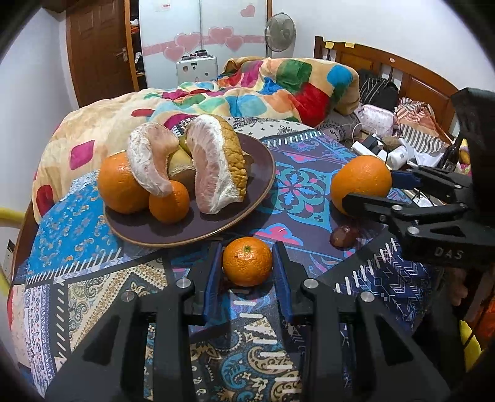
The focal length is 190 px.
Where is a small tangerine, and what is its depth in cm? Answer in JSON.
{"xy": [247, 261], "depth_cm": 10.6}
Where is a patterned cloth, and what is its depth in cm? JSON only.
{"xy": [293, 185], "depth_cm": 19.8}
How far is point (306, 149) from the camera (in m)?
0.253
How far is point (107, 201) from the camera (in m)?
0.139
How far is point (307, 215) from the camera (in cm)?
16.8
